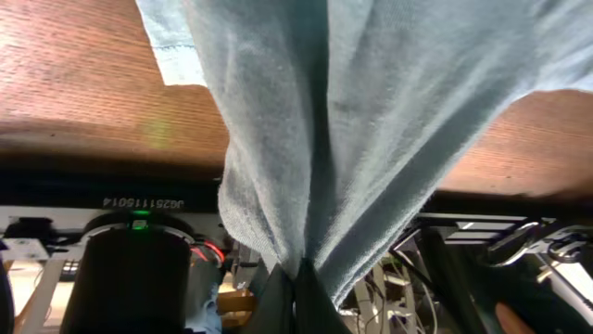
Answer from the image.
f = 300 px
Query: From where this photo was taken, how far away is the spot at pixel 567,168?
A) 529 mm
B) 1033 mm
C) 271 mm
Result: C
Query: What's the camera's distance to the spot at pixel 415,50?
A) 141 mm
B) 297 mm
Result: A
Query: Which lies at a shorter distance from the camera: the spot at pixel 49,62 or the spot at pixel 52,117?
A) the spot at pixel 52,117
B) the spot at pixel 49,62
Result: B
Query: What distance is the spot at pixel 559,44 from the camera at?
A) 254 mm
B) 101 mm
C) 403 mm
D) 160 mm
Result: D
Query: Could you estimate how far the spot at pixel 574,18 is from the camera?
A) 151 mm
B) 101 mm
C) 336 mm
D) 225 mm
Result: A
Query: Not the pixel distance, the real one: how far is the spot at pixel 66,137 from the spot at pixel 415,50?
A) 124 mm
B) 292 mm
C) 80 mm
D) 190 mm
Result: D
Query: Quick one: depth of the spot at pixel 66,137?
A) 166 mm
B) 328 mm
C) 648 mm
Result: A
Query: what's the real distance the spot at pixel 52,117 to the spot at pixel 567,168
A) 926 mm
B) 391 mm
C) 602 mm
Result: B
